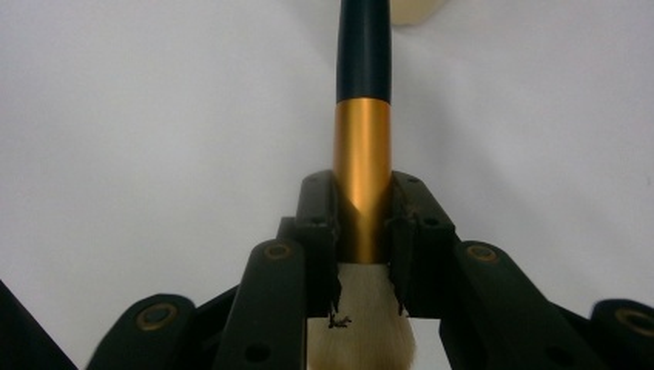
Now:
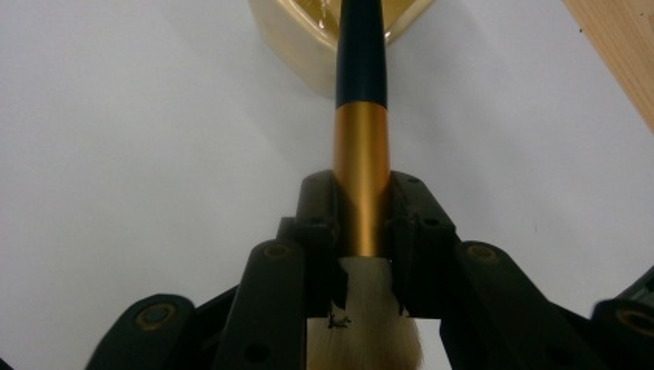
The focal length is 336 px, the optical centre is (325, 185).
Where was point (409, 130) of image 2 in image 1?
[490, 66]
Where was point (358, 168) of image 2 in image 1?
moved
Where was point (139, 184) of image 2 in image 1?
[200, 123]
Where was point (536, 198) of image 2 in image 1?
[644, 143]
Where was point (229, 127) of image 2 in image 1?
[296, 63]
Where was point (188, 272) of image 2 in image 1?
[248, 223]
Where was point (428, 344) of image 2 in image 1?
hidden
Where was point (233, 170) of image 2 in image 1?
[300, 108]
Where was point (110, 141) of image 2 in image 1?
[172, 77]
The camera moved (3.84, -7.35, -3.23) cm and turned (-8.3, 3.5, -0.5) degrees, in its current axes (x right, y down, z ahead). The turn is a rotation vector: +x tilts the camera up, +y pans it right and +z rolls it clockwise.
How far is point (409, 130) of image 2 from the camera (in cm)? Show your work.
Match in image 1: (490, 66)
Lens distortion: small
Without the rotation = (490, 66) rotated by (8.3, -3.5, 0.5) degrees = (476, 14)
Shift in y = 14 - 130 = -116 px
Pixels from centre = 14 - 185 = -171 px
Depth = (focal length × move down - pixels from centre × move ahead) / shift = (336 × (-7.35) - (-171) × (-3.23)) / (-116) = (-2469.6 - 552.33) / (-116) = -3021.93 / (-116) = 26.1 cm
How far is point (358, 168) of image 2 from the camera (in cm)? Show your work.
Match in image 1: it moved, so can't triangulate
Estimated depth ≈ 9.6 cm
